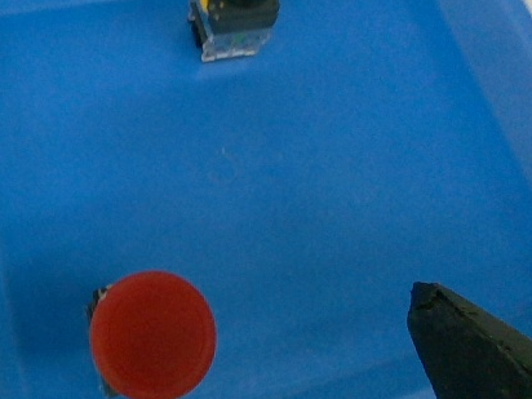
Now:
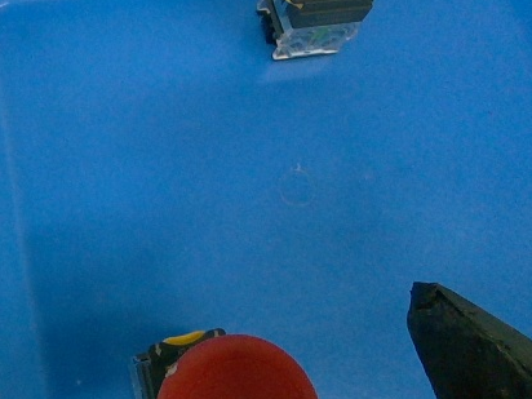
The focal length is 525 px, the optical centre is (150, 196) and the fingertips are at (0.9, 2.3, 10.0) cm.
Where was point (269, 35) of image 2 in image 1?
[198, 40]
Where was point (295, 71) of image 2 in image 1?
[220, 71]
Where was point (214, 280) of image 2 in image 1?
[155, 248]
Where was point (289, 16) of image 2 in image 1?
[211, 25]
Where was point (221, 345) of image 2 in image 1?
[139, 278]
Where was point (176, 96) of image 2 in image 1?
[121, 96]
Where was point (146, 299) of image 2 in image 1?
[100, 270]
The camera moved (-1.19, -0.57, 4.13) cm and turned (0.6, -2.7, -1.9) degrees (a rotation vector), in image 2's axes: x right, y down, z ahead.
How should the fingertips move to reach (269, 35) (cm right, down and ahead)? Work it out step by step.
Match in image 1: (198, 40)
Lens distortion: small
Corrected for the turn = (198, 40) rotated by (-0.6, 2.7, 1.9) degrees = (228, 47)
Shift in x = 228 - 269 = -41 px
Pixels from centre = 228 - 150 = 78 px
Depth = (focal length * move right - pixels from centre * move ahead) / shift = (525 * (-1.19) - 78 * 4.13) / (-41) = (-624.75 - 322.14) / (-41) = -946.89 / (-41) = 23.1 cm
Right of the camera = (x - centre x) * depth / focal length = (269 - 150) * 23.1 / 525 = 5.2 cm
Down from the camera = (y - centre y) * depth / focal length = (35 - 196) * 23.1 / 525 = -7.1 cm
From the fingertips = (right, down, depth) - fingertips = (5.2, -7.1, 23.1) - (0.9, 2.3, 10.0) = (4.3, -9.4, 13.1) cm
Between the fingers? no
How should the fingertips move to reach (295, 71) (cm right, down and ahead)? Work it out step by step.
Match in image 1: (220, 71)
Lens distortion: small
Corrected for the turn = (220, 71) rotated by (-0.6, 2.7, 1.9) degrees = (249, 79)
Shift in x = 249 - 295 = -46 px
Pixels from centre = 249 - 150 = 99 px
Depth = (focal length * move right - pixels from centre * move ahead) / shift = (525 * (-1.19) - 99 * 4.13) / (-46) = (-624.75 - 408.87) / (-46) = -1033.62 / (-46) = 22.5 cm
Right of the camera = (x - centre x) * depth / focal length = (295 - 150) * 22.5 / 525 = 6.2 cm
Down from the camera = (y - centre y) * depth / focal length = (71 - 196) * 22.5 / 525 = -5.4 cm
From the fingertips = (right, down, depth) - fingertips = (6.2, -5.4, 22.5) - (0.9, 2.3, 10.0) = (5.3, -7.7, 12.5) cm
Between the fingers? no
